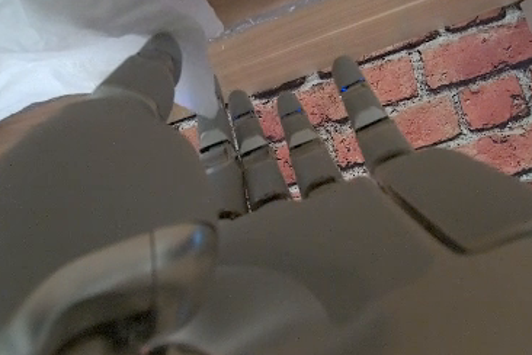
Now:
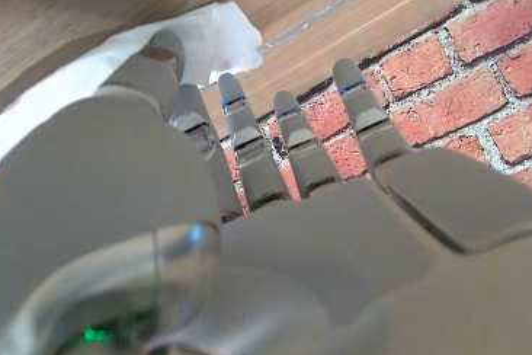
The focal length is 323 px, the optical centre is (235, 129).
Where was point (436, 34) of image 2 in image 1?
[409, 55]
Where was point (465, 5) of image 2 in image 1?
[440, 32]
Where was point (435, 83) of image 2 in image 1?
[400, 102]
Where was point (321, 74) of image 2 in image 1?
[297, 71]
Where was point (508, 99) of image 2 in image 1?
[461, 130]
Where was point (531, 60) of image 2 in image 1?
[487, 97]
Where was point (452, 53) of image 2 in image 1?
[421, 76]
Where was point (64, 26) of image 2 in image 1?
out of view
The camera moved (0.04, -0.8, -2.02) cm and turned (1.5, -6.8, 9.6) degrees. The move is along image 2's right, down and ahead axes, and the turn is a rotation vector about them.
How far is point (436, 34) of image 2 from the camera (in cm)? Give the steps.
Same point in image 1: (409, 55)
Lens distortion: small, but non-square pixels can throw off triangulation
Depth ≈ 46.2 cm
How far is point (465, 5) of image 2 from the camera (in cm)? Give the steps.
Same point in image 1: (440, 32)
Lens distortion: small, but non-square pixels can throw off triangulation
Depth ≈ 45.4 cm
